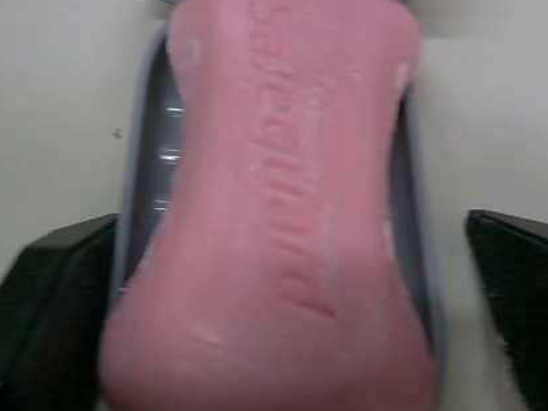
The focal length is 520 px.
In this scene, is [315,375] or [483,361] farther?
[483,361]

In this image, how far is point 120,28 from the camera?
0.411ft

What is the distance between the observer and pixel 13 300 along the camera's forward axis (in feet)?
0.214

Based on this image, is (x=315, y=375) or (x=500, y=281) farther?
(x=500, y=281)

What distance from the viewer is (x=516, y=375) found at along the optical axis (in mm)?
88

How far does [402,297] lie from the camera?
0.071 metres

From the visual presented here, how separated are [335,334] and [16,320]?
4.0 cm

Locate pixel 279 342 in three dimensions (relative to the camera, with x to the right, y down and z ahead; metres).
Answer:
(0.001, 0.017, 0.064)

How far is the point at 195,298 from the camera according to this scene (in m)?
0.065

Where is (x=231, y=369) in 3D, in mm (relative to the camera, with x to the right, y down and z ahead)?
(-5, 20, 62)

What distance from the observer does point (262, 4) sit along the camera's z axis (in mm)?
84

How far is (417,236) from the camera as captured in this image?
0.094 meters

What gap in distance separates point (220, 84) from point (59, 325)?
0.042 metres

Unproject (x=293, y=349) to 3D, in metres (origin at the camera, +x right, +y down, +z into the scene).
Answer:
(0.002, 0.018, 0.064)

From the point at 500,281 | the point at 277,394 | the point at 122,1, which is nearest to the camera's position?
the point at 277,394

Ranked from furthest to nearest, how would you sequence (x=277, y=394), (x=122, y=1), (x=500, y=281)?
(x=122, y=1), (x=500, y=281), (x=277, y=394)

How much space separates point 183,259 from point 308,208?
0.018 m

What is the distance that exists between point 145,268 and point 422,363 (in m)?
0.040

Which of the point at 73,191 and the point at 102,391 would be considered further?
the point at 73,191

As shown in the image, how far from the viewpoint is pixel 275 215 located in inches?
2.72

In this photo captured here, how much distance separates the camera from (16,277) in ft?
0.224

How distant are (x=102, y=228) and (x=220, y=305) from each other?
0.103ft

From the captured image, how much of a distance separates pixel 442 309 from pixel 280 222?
0.134 feet
